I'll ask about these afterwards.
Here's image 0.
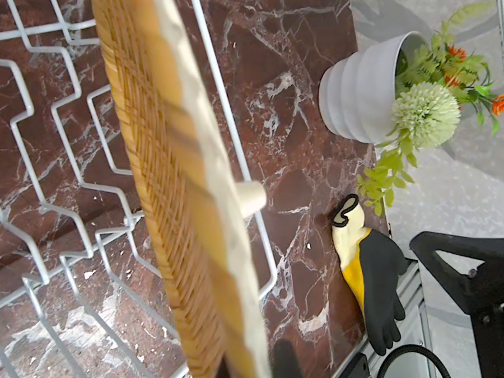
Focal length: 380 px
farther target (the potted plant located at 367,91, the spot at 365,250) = The spot at 365,250.
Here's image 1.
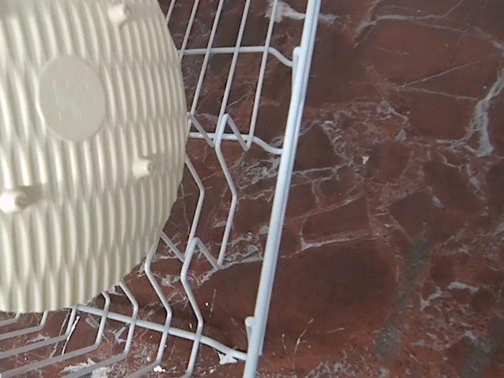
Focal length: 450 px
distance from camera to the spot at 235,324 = 32.3 centimetres.
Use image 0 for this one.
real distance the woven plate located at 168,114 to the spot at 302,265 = 44.8 centimetres.
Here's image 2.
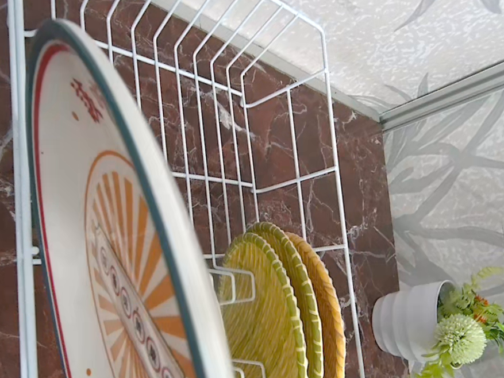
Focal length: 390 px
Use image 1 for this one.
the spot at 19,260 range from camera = 17.3 centimetres.
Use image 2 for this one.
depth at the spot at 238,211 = 49.0 centimetres.
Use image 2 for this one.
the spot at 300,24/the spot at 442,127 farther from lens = The spot at 442,127.
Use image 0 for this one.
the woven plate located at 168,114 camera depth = 5.7 centimetres.
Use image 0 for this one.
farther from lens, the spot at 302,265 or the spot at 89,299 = The spot at 302,265.
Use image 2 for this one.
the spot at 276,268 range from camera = 30.0 centimetres.
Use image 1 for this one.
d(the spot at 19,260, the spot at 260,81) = 27.1 centimetres.
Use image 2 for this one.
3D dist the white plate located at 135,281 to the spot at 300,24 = 54.2 centimetres.
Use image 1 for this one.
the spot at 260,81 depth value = 39.8 centimetres.
